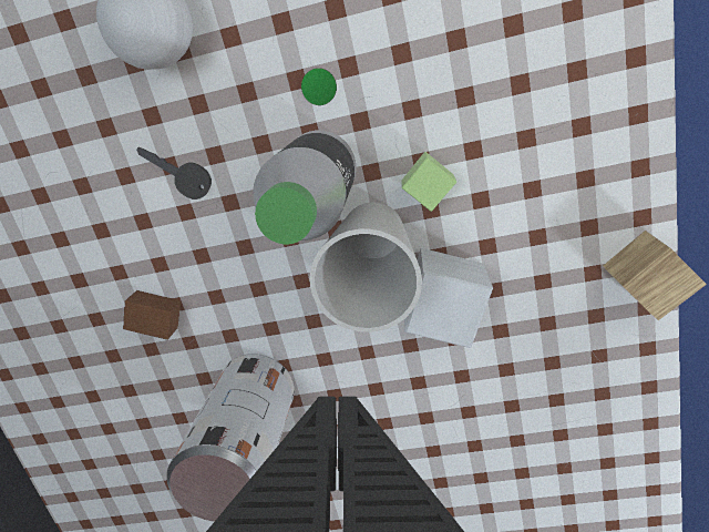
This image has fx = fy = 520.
<question>What's the distance to the cube at x=449, y=298 from the camera position? Tell me briefly.</question>
<answer>I'd say 36.2 centimeters.</answer>
<question>Estimate depth: the key at x=183, y=175. Tell me briefly.</question>
<answer>Maybe 39.3 centimeters.</answer>
<question>Which one's further back, the bottle at x=304, y=187 or the can at x=230, y=435? Tell me briefly.</question>
<answer>The can is further.</answer>
<question>When you look at this photo, can you tell me which of the two, the ball at x=145, y=30 or the coin at x=318, y=87, is positioned farther away from the camera that took it? Tell me briefly.</question>
<answer>I think the coin.</answer>
<question>how far is it the cube at x=449, y=298 to the bottle at x=304, y=187
Tell me briefly.</question>
<answer>About 14.4 centimeters, straight-line.</answer>
<question>For this image, determine the depth of the cup at x=367, y=270. Tell me briefly.</question>
<answer>The camera is 38.6 centimeters from the cup at x=367, y=270.</answer>
<question>In three-dimensional space, how far apart are the can at x=230, y=435 and the ball at x=145, y=30? Tell me briefly.</question>
<answer>Roughly 26.1 centimeters.</answer>
